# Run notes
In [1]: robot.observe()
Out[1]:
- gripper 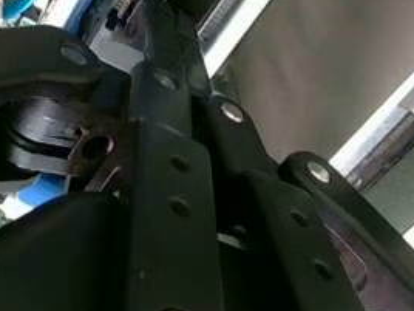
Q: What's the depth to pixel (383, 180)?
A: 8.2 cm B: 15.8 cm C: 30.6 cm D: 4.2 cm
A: B
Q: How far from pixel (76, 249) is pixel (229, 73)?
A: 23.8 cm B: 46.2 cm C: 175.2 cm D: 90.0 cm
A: A
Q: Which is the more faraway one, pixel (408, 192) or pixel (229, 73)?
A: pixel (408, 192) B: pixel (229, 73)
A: B
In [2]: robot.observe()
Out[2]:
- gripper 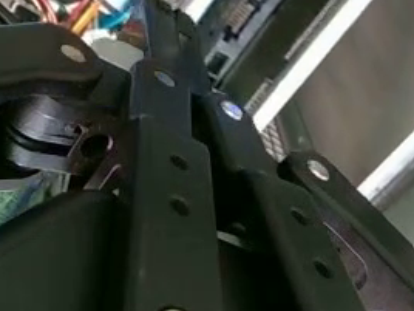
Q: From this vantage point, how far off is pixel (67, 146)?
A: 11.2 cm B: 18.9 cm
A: A
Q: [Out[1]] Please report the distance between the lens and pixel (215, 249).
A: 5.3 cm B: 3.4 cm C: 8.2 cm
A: C
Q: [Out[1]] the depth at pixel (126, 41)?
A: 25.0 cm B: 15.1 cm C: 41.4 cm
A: B
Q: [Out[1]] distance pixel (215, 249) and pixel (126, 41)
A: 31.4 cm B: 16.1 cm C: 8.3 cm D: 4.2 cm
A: C
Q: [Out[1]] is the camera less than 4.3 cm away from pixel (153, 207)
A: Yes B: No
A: B
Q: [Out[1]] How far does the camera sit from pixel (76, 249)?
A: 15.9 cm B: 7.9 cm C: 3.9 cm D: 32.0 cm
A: B
